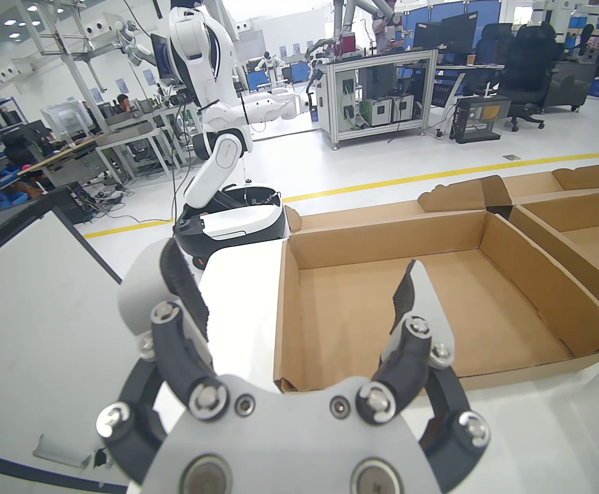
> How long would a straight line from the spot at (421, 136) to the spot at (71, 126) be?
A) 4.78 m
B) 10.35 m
A
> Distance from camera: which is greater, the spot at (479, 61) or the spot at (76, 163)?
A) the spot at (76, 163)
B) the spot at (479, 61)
A
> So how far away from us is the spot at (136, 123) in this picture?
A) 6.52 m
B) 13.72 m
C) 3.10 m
C
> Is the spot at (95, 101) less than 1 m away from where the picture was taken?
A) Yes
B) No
B
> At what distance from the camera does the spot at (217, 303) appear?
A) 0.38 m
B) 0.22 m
A
